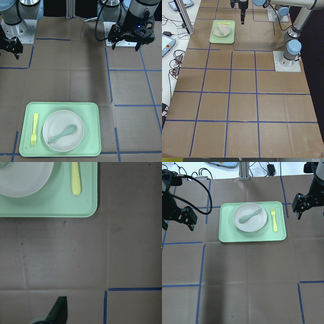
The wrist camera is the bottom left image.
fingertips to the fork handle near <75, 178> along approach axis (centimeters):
26.0
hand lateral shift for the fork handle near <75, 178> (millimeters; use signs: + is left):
+81
